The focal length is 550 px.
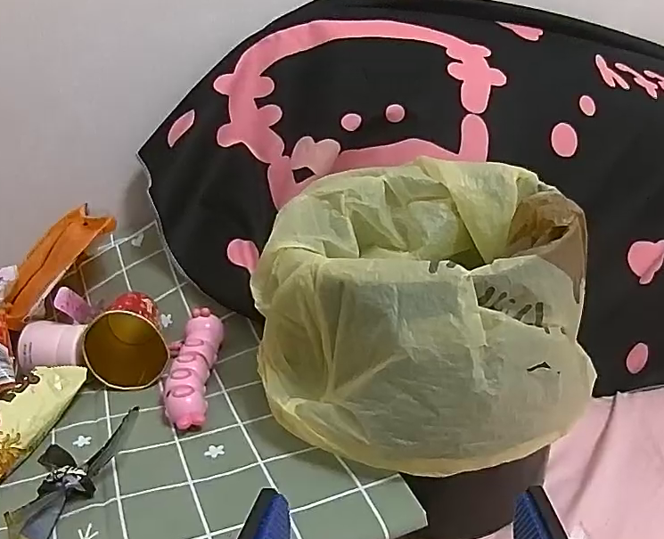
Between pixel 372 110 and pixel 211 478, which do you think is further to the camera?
pixel 372 110

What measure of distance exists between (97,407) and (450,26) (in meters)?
0.554

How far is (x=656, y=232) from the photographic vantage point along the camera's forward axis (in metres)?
0.679

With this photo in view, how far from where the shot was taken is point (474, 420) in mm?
297

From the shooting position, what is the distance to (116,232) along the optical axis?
0.601 metres

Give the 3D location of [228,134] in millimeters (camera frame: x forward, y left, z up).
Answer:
(564, 109, 143)

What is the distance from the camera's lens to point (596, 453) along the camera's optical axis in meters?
0.518

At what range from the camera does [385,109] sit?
541 millimetres

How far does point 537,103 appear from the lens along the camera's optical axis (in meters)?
0.593

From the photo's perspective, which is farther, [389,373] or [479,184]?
[479,184]

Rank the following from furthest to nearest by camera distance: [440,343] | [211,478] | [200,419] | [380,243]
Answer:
[380,243]
[200,419]
[211,478]
[440,343]

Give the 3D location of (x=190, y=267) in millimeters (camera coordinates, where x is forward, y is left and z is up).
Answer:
(514, 134, 4)

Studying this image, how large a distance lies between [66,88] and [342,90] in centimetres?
30.3

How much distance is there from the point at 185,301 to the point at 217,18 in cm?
32.3

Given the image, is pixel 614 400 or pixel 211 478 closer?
pixel 211 478

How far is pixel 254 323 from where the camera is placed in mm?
515

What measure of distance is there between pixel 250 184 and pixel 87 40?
0.844ft

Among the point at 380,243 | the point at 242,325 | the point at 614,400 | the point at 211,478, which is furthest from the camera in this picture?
the point at 614,400

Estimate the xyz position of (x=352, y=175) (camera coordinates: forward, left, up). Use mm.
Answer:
(431, -15, 74)

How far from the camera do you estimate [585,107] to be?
0.619m

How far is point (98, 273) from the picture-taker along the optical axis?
21.58 inches

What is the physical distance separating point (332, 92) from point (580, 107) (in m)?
0.310

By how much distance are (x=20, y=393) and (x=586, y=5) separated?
2.909 feet
